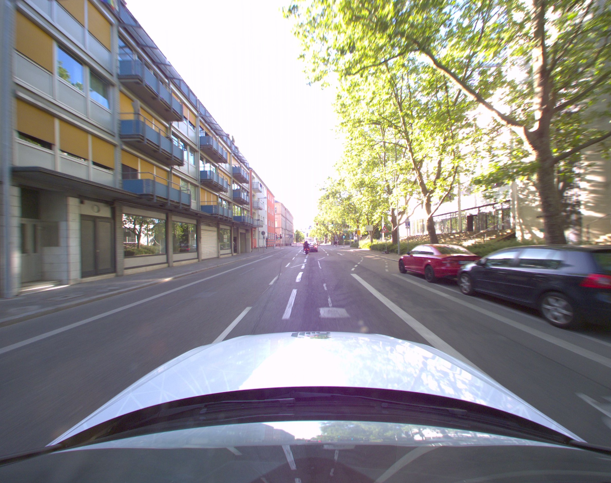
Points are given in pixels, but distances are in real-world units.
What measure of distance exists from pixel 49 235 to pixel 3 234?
1.98 meters

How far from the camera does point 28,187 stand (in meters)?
8.39

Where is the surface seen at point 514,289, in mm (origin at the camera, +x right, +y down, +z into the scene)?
(4492, 1016, 5108)

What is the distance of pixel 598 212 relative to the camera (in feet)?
44.9

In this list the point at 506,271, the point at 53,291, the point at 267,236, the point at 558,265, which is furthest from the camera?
the point at 267,236

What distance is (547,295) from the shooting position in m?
4.42

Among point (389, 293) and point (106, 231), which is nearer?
point (389, 293)

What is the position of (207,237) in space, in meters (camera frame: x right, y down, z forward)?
(-8.52, -0.38, 20.91)

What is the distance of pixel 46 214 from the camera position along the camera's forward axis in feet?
29.1

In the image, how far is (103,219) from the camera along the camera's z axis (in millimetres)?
10487

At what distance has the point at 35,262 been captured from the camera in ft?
28.5

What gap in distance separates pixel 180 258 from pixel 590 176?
2596 cm

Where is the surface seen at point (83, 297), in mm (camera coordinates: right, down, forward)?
(-6772, 1686, 7384)

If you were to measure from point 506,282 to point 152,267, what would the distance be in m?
15.5

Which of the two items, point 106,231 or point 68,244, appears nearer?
point 68,244

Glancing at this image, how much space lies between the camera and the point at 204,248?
20152 mm

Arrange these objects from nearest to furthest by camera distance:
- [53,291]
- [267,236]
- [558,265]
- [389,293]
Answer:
[558,265]
[389,293]
[53,291]
[267,236]

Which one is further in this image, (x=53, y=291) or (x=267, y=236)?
(x=267, y=236)

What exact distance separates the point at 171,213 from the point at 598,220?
25614mm

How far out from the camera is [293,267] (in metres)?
14.6

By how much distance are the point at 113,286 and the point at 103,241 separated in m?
2.67

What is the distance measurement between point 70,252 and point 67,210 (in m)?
1.53

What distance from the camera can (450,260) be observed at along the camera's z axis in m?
8.16
